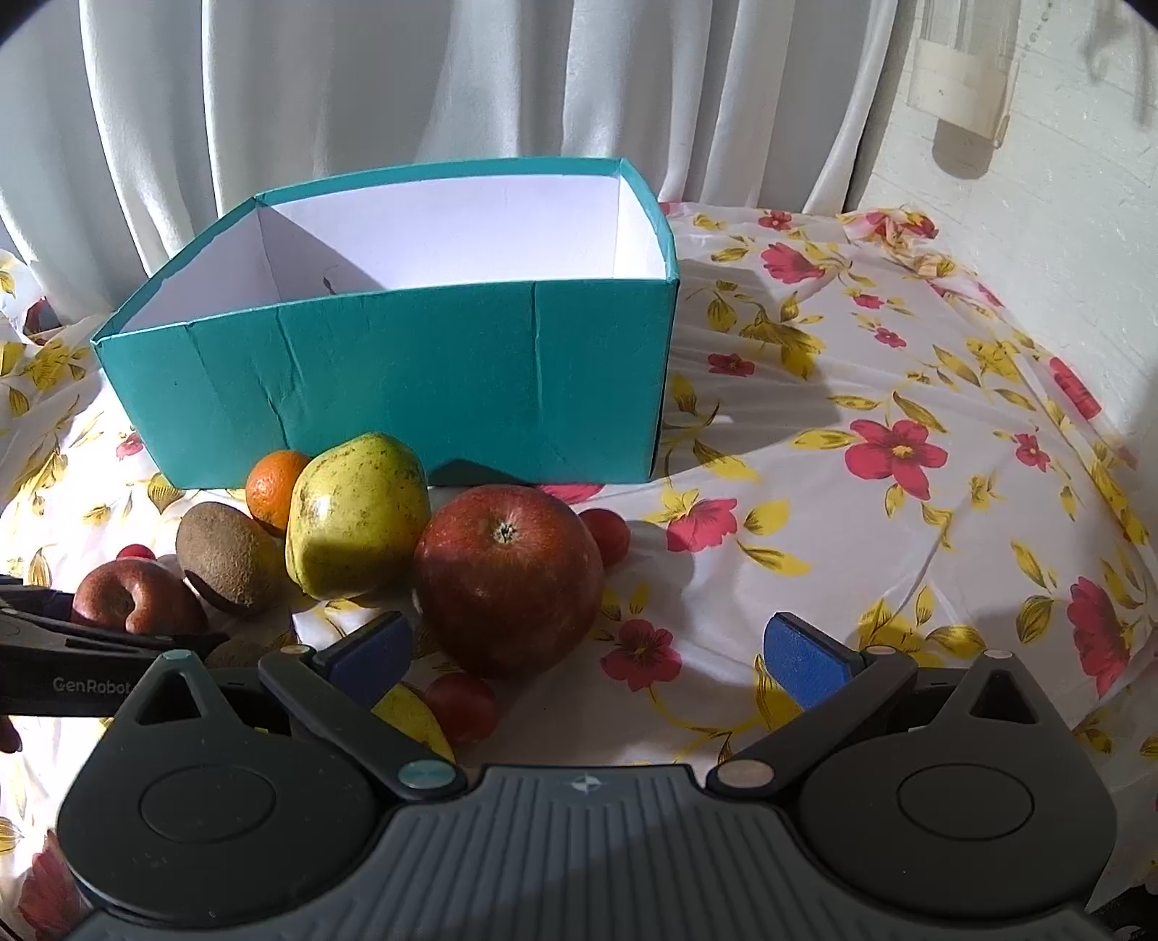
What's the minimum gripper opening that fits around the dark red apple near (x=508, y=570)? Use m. Approx. 0.066 meters.
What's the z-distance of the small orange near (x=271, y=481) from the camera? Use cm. Approx. 21.5 centimeters.
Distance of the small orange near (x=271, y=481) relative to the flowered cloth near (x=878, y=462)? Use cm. Approx. 32.2 centimeters.
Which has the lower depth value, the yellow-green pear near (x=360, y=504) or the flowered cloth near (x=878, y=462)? The yellow-green pear.
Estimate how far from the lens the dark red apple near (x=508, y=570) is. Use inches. Approx. 6.7 inches.
